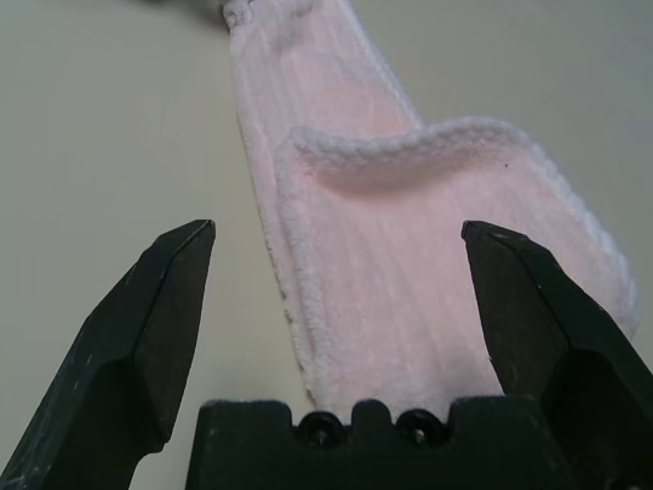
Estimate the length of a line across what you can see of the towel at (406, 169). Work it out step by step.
Real size ≈ 12.4 cm
Opposite edges: (259, 209), (528, 137)
Apparent size = √((528 − 259)² + (209 − 137)²) = 278 px
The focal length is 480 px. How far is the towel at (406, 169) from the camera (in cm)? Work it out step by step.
Depth = focal length × real size / apparent size = 480 × 12.4 / 278 = 21.4 cm
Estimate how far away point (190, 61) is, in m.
0.30
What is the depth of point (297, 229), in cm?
19.6
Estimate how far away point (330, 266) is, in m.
0.19
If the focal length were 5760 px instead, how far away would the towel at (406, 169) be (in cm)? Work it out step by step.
Depth = focal length × real size / apparent size = 5760 × 12.4 / 278 = 256.9 cm
